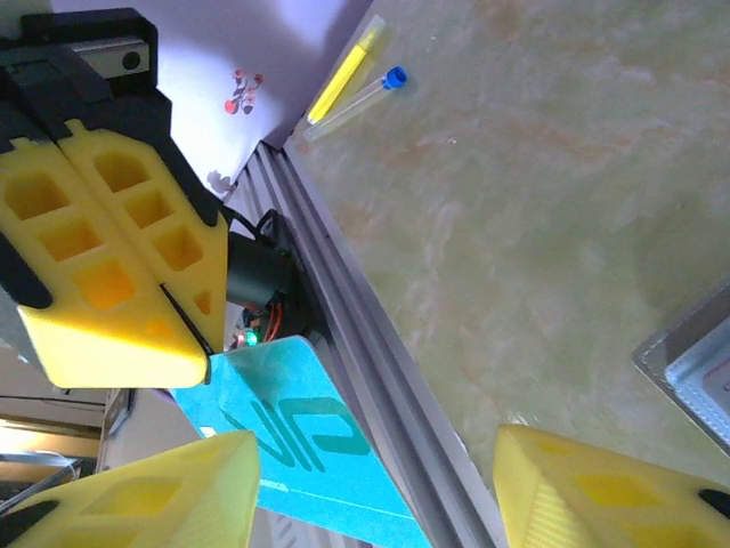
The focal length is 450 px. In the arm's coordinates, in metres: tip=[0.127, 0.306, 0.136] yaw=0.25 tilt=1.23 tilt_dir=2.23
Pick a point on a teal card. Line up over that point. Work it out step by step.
Teal card: at (325, 478)
Going straight down, the gripper lands at: (376, 449)
Error right in the image ≈ -0.019 m
Error up in the image ≈ -0.002 m
Image right, in the arm's axes = (cos(yaw), sin(yaw)) = (cos(0.25), sin(0.25)) = (0.969, 0.247)
Image up, in the arm's axes = (-sin(yaw), cos(yaw)) = (-0.247, 0.969)
Move = error right × image right + error up × image up = -0.019 × (0.969, 0.247) + (-0.002) × (-0.247, 0.969) = (-0.018, -0.007) m
Target = tip + move = (0.127, 0.306) + (-0.018, -0.007) = (0.109, 0.299) m
Length of the move = √((-0.018)² + (-0.007)²) = 0.019 m
Lined up already (within 0.02 m)? 0.019 < 0.02, so yes
